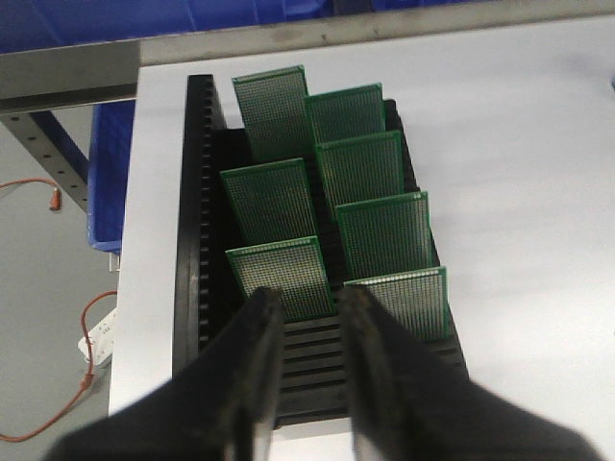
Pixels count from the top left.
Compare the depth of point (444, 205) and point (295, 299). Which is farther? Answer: Point (444, 205)
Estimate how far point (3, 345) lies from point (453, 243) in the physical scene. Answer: 116.4 cm
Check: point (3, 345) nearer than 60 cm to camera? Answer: Nope
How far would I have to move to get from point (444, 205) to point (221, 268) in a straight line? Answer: 20.6 cm
